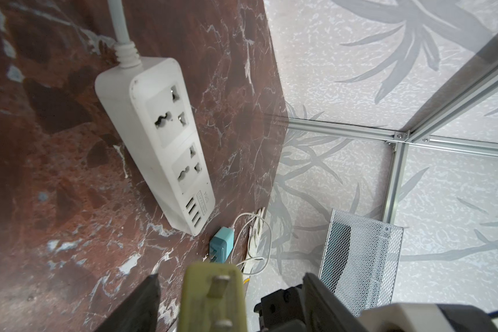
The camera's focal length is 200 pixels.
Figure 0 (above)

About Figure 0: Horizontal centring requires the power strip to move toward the right.
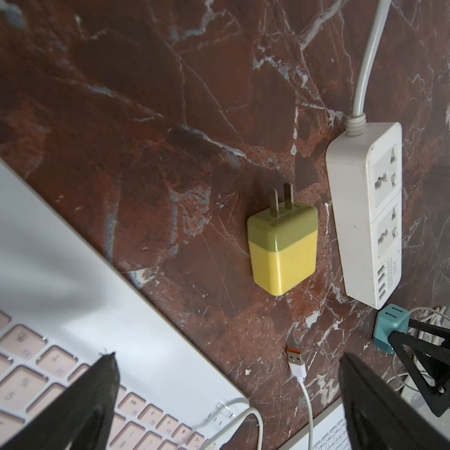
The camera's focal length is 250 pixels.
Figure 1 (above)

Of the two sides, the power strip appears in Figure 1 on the right.
